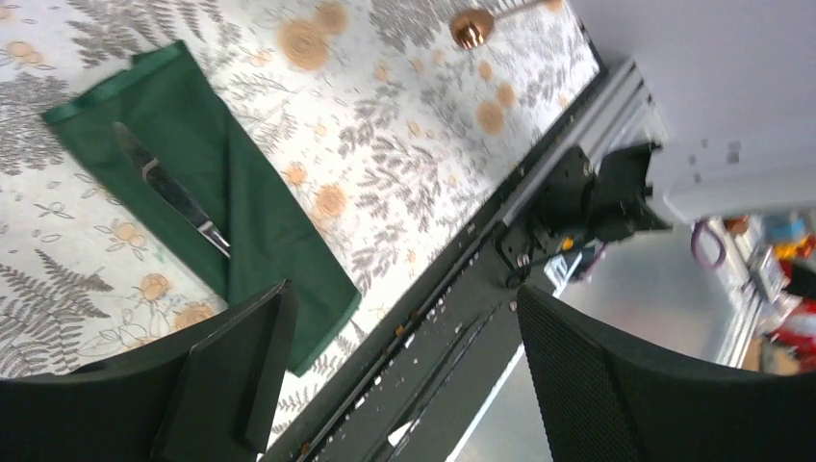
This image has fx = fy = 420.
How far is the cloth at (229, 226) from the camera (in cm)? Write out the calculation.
Actual span: about 24.8 cm
Edge pixels: (110, 77), (325, 346)
Apparent span = sqrt((325 - 110)^2 + (346 - 77)^2) = 344 px
Distance = focal length * actual span / apparent span = 420 * 24.8 / 344 = 30.3 cm
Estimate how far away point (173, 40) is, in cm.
31.5
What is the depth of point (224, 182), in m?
0.32
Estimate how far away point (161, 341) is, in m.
0.09
